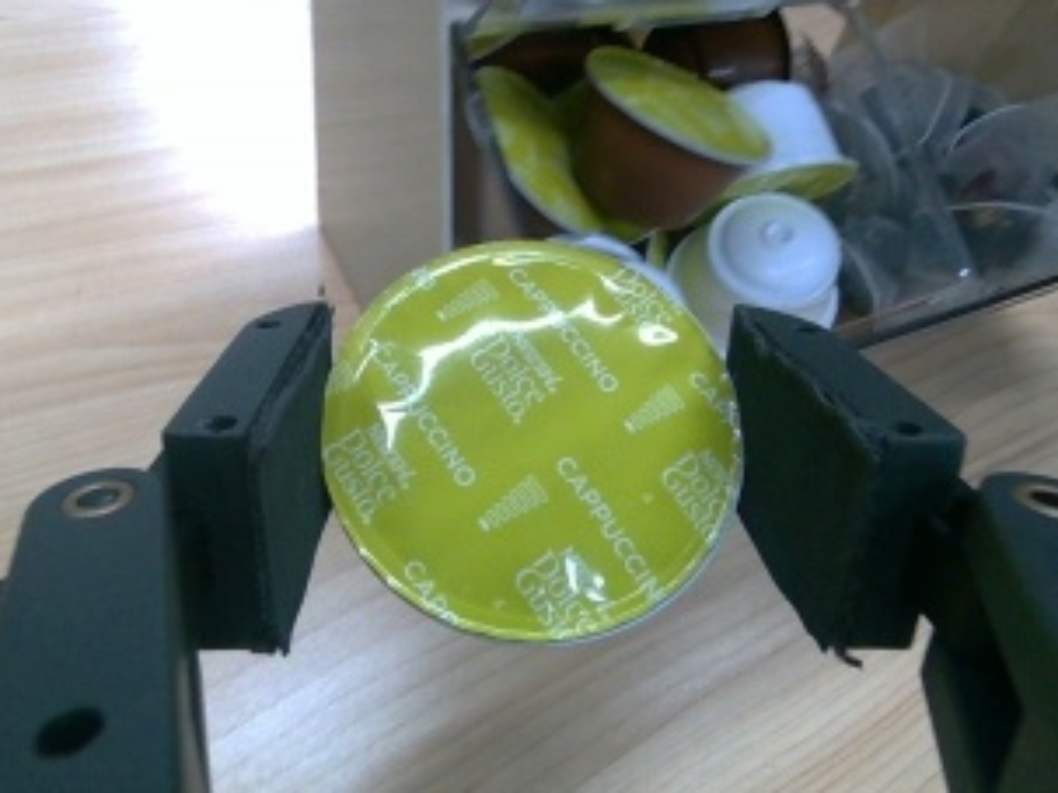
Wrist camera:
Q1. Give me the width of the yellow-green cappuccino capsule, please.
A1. about 49 millimetres

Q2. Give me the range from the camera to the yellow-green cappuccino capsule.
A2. about 86 millimetres

